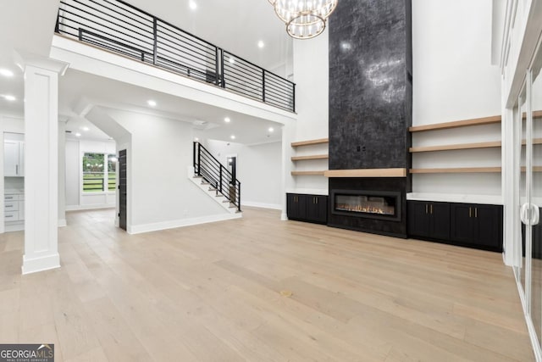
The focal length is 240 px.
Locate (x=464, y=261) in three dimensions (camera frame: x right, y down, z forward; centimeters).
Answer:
(282, 117, 346)

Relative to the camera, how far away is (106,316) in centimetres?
209

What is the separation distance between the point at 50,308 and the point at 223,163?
413 inches

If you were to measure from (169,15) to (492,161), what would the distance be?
333 inches

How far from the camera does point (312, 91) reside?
7.00 m

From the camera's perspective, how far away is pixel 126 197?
561 cm

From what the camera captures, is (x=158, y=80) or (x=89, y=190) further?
(x=89, y=190)

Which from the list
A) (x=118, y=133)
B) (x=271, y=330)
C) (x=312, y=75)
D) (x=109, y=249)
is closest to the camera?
(x=271, y=330)

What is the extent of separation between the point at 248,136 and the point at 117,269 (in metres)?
6.74

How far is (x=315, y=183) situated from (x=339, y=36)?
3852 millimetres

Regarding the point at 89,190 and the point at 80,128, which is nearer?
the point at 80,128

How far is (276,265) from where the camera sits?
3.31 metres

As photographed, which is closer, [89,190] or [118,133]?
[118,133]

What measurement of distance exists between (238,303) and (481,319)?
84.3 inches

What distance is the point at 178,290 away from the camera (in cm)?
260

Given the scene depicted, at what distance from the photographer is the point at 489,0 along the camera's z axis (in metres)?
4.25

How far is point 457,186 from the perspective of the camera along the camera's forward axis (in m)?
4.63

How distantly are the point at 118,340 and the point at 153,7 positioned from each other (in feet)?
25.1

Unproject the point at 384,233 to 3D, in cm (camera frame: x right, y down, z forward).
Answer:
(244, 112, 507)

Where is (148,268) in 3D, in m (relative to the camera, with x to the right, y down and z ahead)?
(-1.68, 1.19, 3.25)

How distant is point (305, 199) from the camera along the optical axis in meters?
6.62

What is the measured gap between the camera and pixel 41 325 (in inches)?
77.8

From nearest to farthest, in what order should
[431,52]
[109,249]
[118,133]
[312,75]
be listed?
[109,249]
[431,52]
[118,133]
[312,75]
